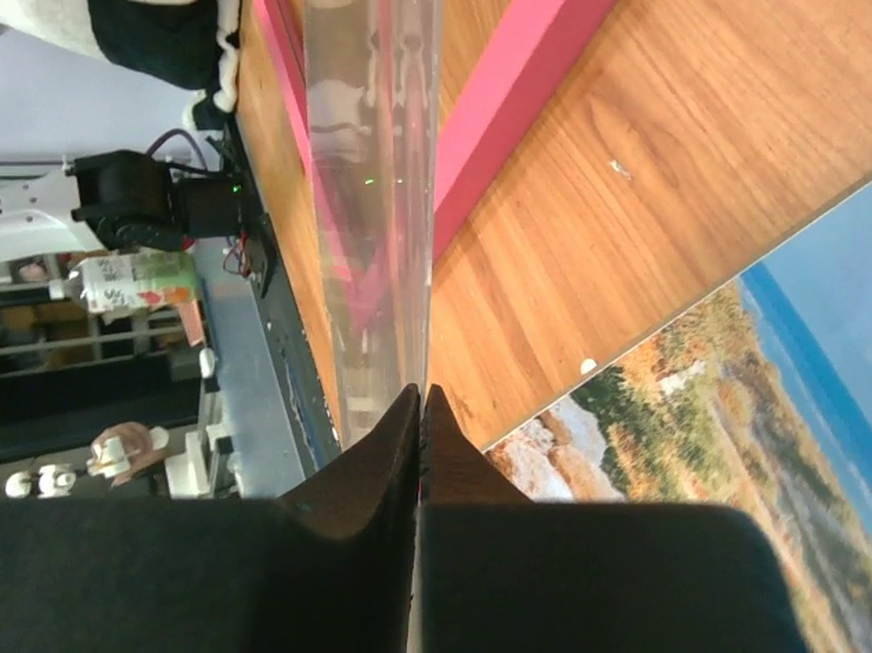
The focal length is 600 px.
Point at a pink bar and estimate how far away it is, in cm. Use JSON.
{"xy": [554, 17], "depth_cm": 17.9}
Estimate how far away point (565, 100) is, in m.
0.203
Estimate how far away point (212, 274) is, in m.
0.899
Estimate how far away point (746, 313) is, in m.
0.151
